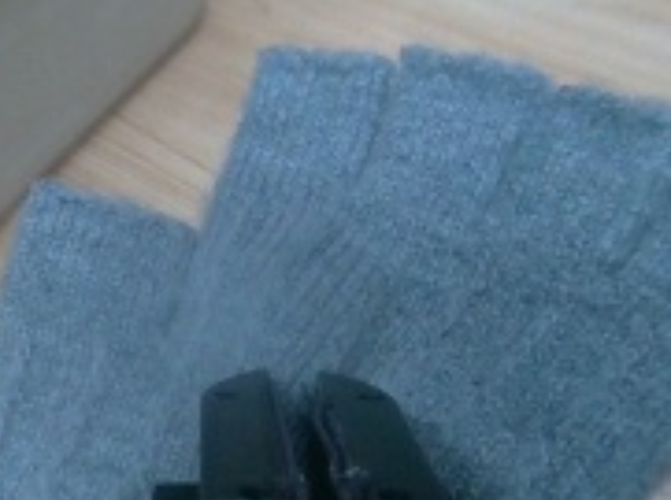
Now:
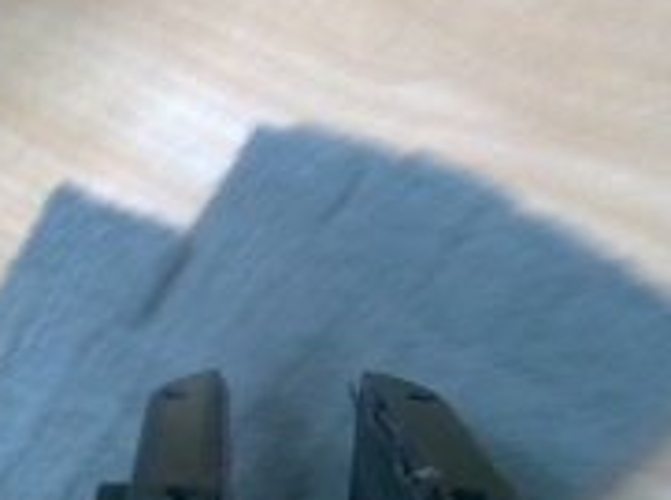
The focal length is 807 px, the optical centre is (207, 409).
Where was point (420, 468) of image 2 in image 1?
on the gripper
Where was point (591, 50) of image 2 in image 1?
out of view
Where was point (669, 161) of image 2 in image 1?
out of view
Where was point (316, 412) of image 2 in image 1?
out of view
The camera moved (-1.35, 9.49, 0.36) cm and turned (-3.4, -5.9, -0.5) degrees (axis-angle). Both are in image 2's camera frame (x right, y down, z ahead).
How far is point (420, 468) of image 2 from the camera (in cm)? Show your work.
Same point in image 1: it moves with the camera, so can't triangulate
Depth ≈ 7.6 cm
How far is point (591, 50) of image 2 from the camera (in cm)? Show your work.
Same point in image 1: out of view, so can't triangulate
Depth ≈ 17.5 cm
